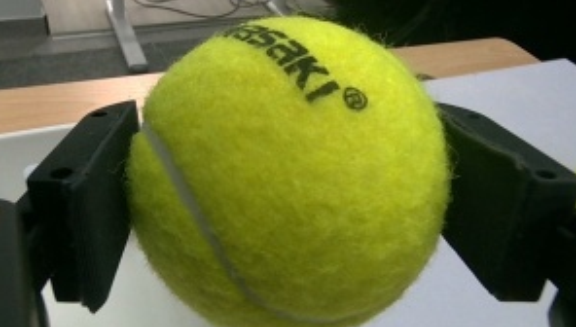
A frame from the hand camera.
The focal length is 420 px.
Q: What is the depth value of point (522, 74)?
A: Estimated at 597 mm.
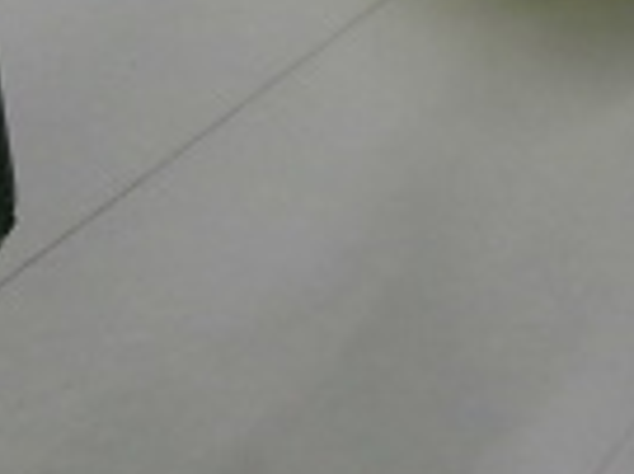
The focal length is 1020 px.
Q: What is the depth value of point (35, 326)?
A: Estimated at 173 mm.
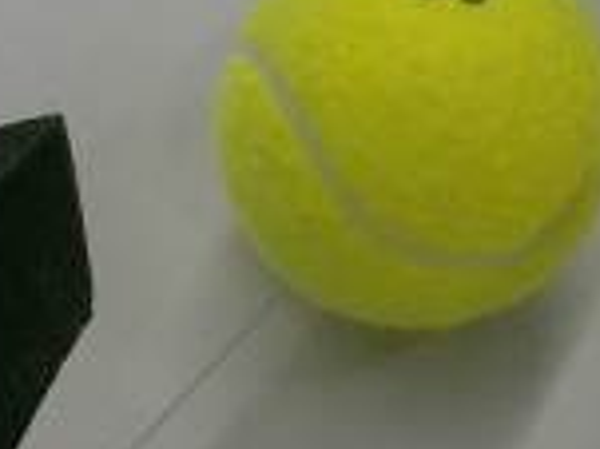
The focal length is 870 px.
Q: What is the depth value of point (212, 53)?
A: Estimated at 196 mm.
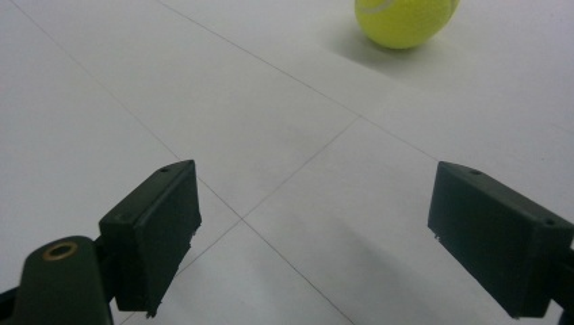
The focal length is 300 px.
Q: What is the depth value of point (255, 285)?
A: Estimated at 116 mm.
